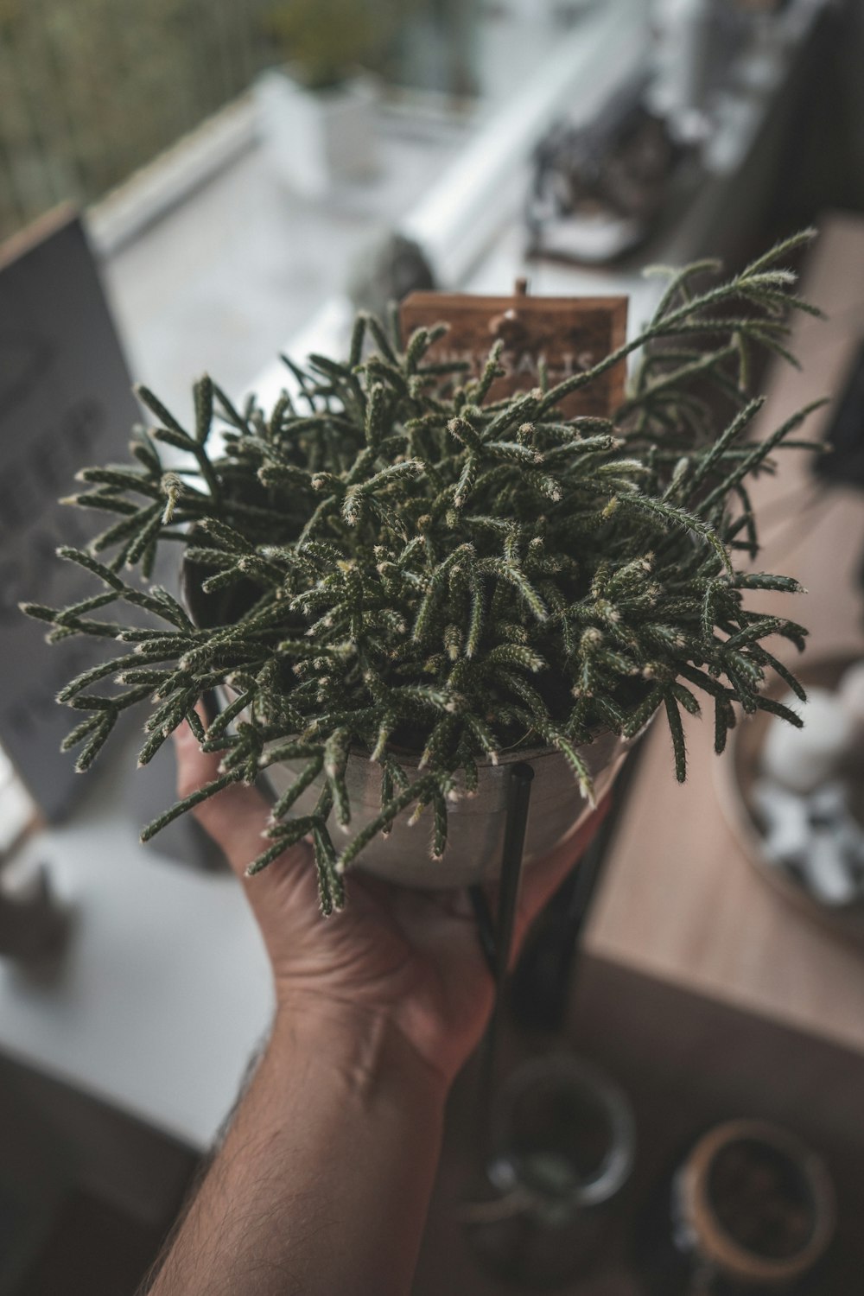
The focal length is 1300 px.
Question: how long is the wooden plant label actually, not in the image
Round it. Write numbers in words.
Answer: nine centimetres

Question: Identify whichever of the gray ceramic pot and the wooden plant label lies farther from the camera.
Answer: the wooden plant label

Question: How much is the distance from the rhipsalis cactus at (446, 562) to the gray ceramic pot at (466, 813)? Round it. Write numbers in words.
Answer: eight centimetres

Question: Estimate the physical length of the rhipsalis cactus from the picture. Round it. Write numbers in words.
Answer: twenty-five centimetres

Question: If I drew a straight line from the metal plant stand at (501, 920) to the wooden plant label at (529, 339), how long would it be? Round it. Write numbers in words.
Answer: twenty-two centimetres

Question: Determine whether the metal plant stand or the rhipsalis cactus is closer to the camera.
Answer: the rhipsalis cactus

